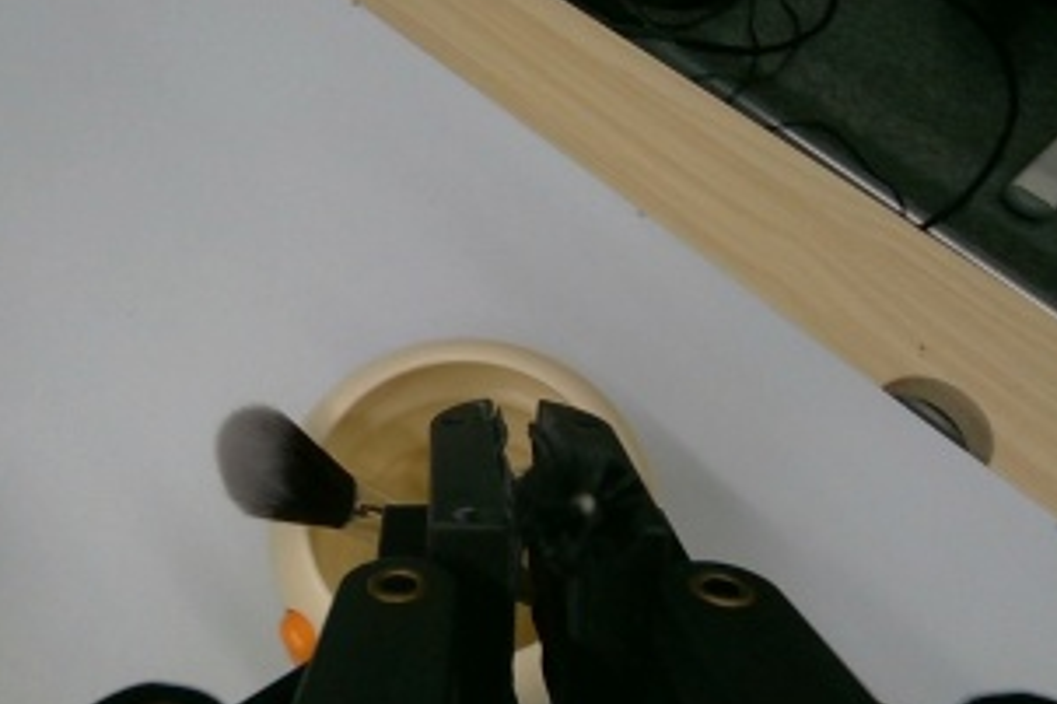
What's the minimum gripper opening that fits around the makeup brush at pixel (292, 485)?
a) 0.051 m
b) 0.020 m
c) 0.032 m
b) 0.020 m
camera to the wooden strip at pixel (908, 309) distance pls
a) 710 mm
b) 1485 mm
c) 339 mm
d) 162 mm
c) 339 mm
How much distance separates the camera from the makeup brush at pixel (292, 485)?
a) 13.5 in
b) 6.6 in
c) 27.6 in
b) 6.6 in
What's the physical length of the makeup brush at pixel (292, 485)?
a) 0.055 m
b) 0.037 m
b) 0.037 m
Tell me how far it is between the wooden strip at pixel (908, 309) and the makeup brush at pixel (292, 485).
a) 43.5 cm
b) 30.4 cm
b) 30.4 cm
